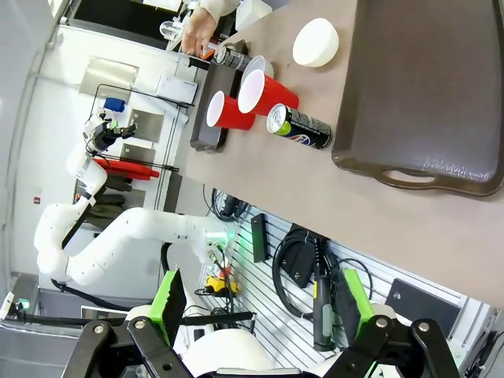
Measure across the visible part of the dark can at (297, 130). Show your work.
Physical size ≈ 5.0 cm
Edges: (294, 141), (304, 113)
Size in pixels = √((304 − 294)² + (141 − 113)²) = 30 px
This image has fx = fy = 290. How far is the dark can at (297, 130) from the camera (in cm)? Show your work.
Depth = focal length × physical size / size in pixels = 290 × 5.0 / 30 = 48.3 cm
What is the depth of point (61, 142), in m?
3.77
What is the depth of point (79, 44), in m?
3.58
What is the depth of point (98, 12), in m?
3.58
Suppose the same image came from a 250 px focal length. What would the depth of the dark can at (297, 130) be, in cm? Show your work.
Depth = focal length × physical size / size in pixels = 250 × 5.0 / 30 = 41.7 cm
